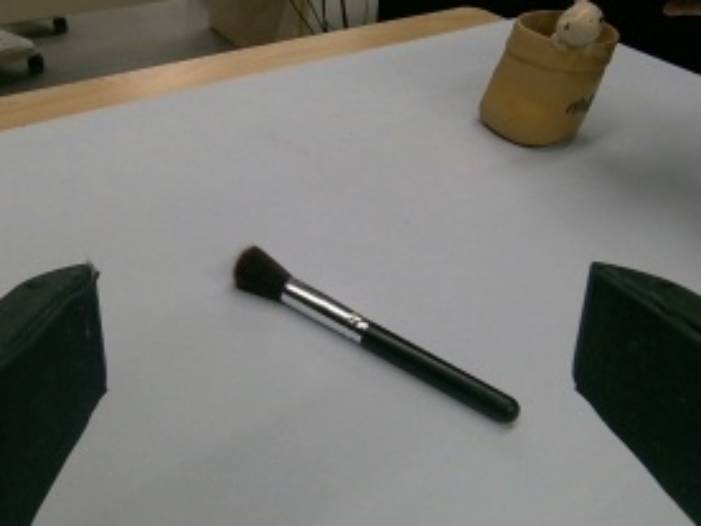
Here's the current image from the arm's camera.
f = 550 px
Report the point-to-point distance between pixel <435, 501> and pixel <392, 250>. (Unit: metres)
Answer: Close to 0.146 meters.
From the camera, how far is pixel <417, 298>, in metres?
Answer: 0.298 meters.
What is the distance between the camera and pixel <435, 501>, in metres?
Answer: I'd say 0.217 meters.
From this vantage point, how far off is pixel <97, 21>, in metres?
Answer: 2.015 meters from the camera.
